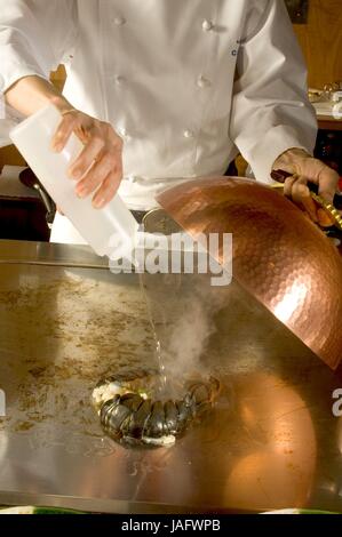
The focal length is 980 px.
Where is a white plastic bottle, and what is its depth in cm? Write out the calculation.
Position in the image: (62, 187)
Edge pixels: (24, 120), (127, 257)
Span in pixels = √((127 - 24)² + (257 - 120)²) = 171 px
True span ≈ 22.0 cm
Distance from the camera = focal length · true span / span in pixels = 980 · 22.0 / 171 = 126.1 cm
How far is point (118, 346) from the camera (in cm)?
143.0
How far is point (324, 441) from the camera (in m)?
1.285
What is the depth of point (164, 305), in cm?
152.9
